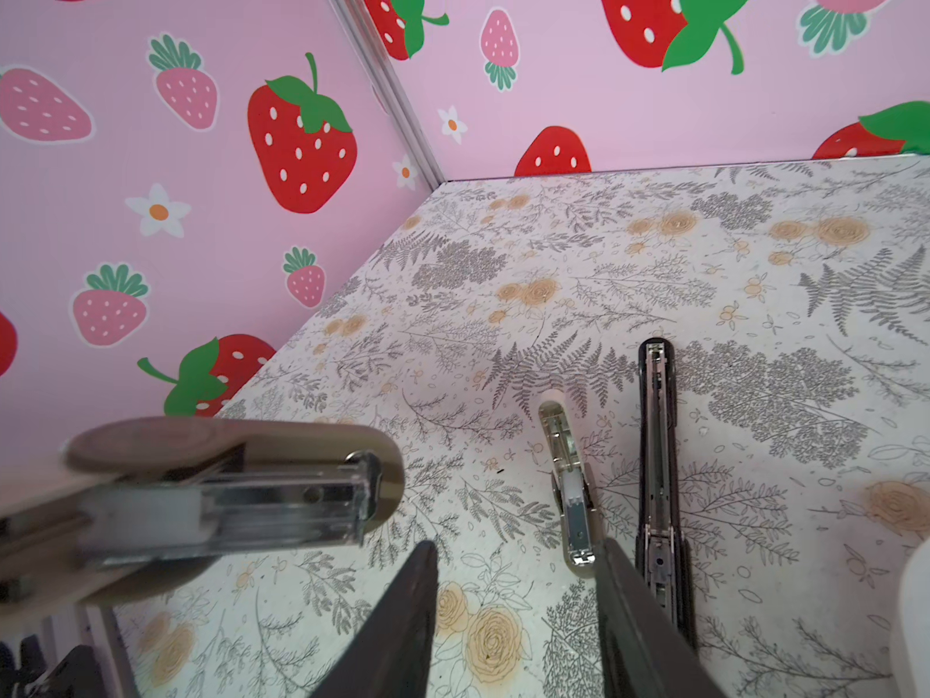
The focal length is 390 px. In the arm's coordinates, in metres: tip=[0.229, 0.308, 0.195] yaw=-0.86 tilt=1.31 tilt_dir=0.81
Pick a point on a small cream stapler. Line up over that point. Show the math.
Small cream stapler: at (236, 441)
Where the gripper would land: (630, 688)
Offset right in the image ≈ -0.051 m
Offset up in the image ≈ 0.016 m
Image right, in the arm's axes = (cos(yaw), sin(yaw)) = (cos(-0.86), sin(-0.86)) = (0.652, -0.758)
Image up, in the arm's axes = (-sin(yaw), cos(yaw)) = (0.758, 0.652)
Move = offset right × image right + offset up × image up = -0.051 × (0.652, -0.758) + 0.016 × (0.758, 0.652) = (-0.021, 0.049) m
New position = tip + move = (0.229, 0.308) + (-0.021, 0.049) = (0.208, 0.357) m
Distance to move = √((-0.021)² + 0.049²) = 0.053 m
Lined up already (within 0.02 m)? 0.053 ≥ 0.02, so no
